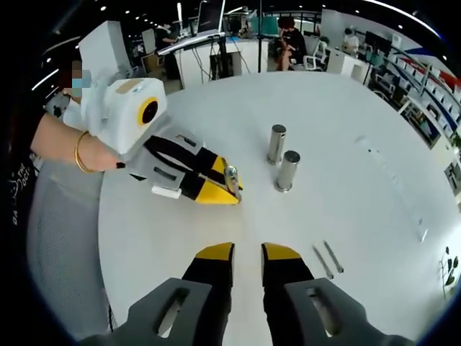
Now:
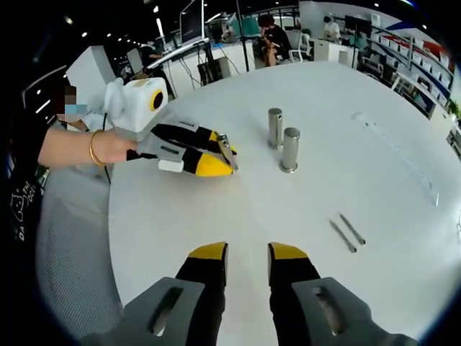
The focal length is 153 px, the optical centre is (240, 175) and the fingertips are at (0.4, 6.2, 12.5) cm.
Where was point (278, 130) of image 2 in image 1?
[279, 147]
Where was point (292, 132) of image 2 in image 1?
[292, 155]
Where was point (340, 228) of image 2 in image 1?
[321, 255]
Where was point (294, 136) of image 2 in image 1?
[293, 162]
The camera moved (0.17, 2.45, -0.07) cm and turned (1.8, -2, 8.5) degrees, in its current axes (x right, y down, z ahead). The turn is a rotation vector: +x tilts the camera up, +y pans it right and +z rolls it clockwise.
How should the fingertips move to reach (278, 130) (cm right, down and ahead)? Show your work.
Match in image 1: (279, 147)
Lens distortion: too large to triangulate
Depth ~ 21.3 cm
Right of the camera ~ 5.5 cm
Down from the camera ~ -6.7 cm
Offset = (right, down, depth) - fingertips = (5.5, -6.7, 21.3) - (0.4, 6.2, 12.5) = (5.1, -12.9, 8.8) cm
Is that point where the fingertips would close? no
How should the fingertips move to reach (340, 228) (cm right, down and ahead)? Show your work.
Match in image 1: (321, 255)
Lens distortion: too large to triangulate
Depth ~ 15.1 cm
Right of the camera ~ 12.3 cm
Down from the camera ~ 6.6 cm
Offset = (right, down, depth) - fingertips = (12.3, 6.6, 15.1) - (0.4, 6.2, 12.5) = (11.9, 0.4, 2.6) cm
Is that point where the fingertips would close? no
